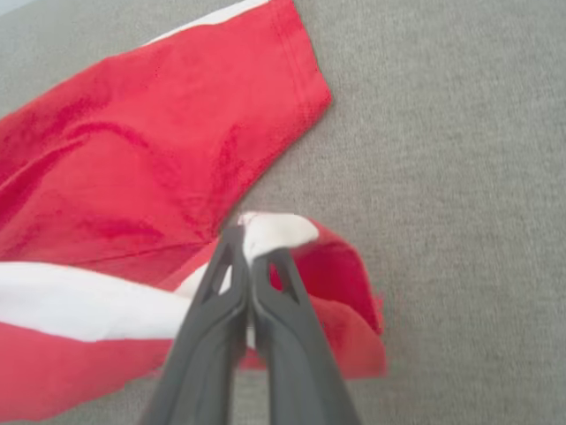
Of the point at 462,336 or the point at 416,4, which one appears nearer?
the point at 462,336

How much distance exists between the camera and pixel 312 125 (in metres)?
0.265

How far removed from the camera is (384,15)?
0.281 metres

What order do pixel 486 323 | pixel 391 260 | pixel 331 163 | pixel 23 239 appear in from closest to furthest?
1. pixel 486 323
2. pixel 391 260
3. pixel 331 163
4. pixel 23 239

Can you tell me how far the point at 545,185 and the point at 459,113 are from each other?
0.057 metres

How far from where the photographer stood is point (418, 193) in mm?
228

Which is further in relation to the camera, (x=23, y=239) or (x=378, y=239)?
(x=23, y=239)

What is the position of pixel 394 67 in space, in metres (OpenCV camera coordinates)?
(0.066, -0.086, 0.262)

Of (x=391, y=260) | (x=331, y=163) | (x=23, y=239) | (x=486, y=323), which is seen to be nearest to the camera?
(x=486, y=323)

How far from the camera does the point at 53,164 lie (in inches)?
12.16

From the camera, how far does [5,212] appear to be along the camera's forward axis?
1.022 feet

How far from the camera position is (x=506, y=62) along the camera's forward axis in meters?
0.240

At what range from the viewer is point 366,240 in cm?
22.8

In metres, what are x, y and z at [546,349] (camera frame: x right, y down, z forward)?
(0.114, 0.059, 0.187)

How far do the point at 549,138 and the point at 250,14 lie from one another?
20.9 cm

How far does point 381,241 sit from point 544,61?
0.129 m

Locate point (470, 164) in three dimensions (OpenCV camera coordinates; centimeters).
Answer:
(9.6, -2.4, 22.5)

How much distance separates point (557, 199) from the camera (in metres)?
0.206

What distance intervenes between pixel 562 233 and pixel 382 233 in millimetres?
80

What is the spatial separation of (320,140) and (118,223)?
0.445 feet

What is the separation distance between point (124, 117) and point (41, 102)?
2.98 inches

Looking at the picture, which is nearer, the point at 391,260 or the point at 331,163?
the point at 391,260

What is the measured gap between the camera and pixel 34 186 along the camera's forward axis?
308 millimetres
